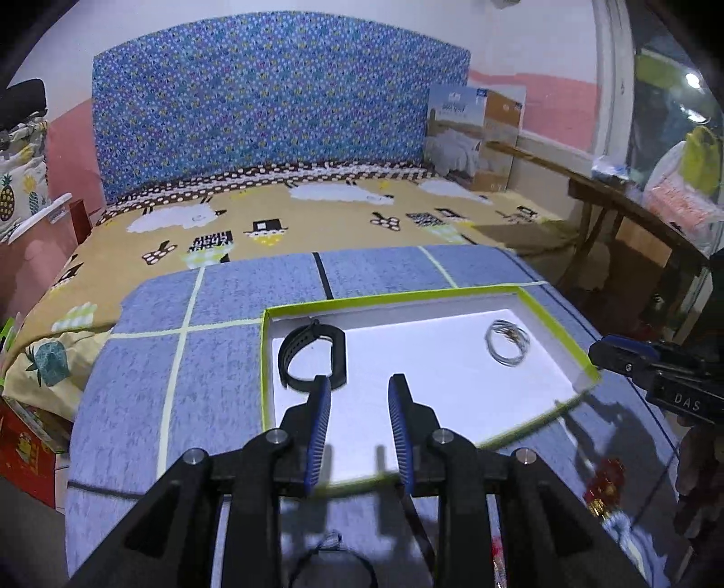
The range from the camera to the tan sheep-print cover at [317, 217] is 684 mm.
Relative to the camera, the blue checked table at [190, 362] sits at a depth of 211 mm.
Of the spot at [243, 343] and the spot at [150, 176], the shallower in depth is the spot at [243, 343].
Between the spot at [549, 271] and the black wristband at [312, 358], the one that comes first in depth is the black wristband at [312, 358].
